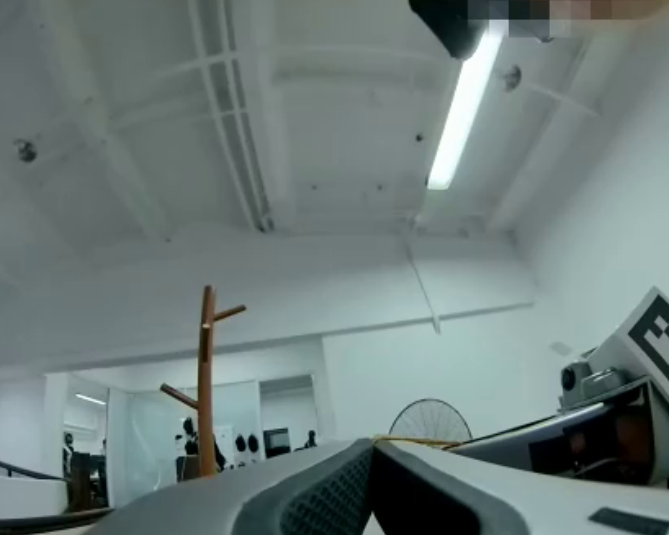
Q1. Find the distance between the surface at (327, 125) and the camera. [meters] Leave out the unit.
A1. 2.05

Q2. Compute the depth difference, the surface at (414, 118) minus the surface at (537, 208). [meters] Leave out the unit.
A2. -0.31

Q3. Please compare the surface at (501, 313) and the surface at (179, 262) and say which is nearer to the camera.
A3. surface at (501, 313)

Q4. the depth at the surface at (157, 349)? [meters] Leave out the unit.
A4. 1.98

